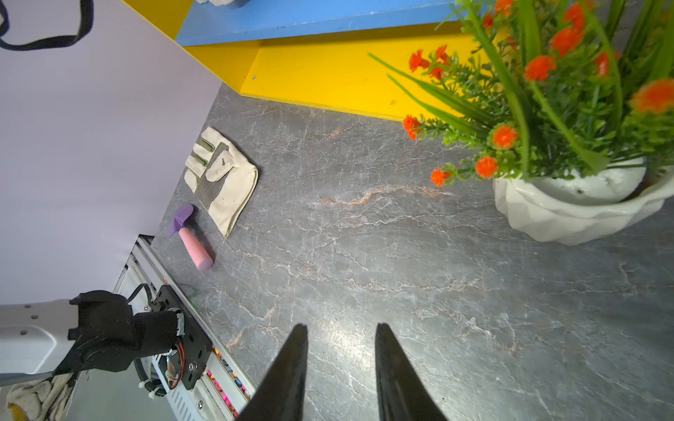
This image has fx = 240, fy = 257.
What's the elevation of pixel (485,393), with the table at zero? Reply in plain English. Pixel (485,393) is 0.0 centimetres above the table.
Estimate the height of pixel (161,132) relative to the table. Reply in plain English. Relative to the table, the height of pixel (161,132) is 5.6 centimetres.
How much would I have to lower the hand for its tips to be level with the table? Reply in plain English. To bring its tips level with the table, the hand must descend 16.7 centimetres.
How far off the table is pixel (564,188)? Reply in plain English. Measured up from the table, pixel (564,188) is at 6.0 centimetres.
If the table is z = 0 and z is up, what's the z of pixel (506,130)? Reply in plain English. Relative to the table, the height of pixel (506,130) is 15.5 centimetres.
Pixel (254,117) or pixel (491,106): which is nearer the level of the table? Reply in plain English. Of pixel (254,117) and pixel (491,106), pixel (254,117) is lower.
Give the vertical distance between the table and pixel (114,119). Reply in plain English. Relative to the table, the height of pixel (114,119) is 13.2 centimetres.
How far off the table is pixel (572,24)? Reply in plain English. Relative to the table, the height of pixel (572,24) is 16.1 centimetres.
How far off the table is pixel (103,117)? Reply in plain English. Pixel (103,117) is 14.7 centimetres above the table.
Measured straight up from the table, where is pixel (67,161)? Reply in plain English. Relative to the table, the height of pixel (67,161) is 16.3 centimetres.
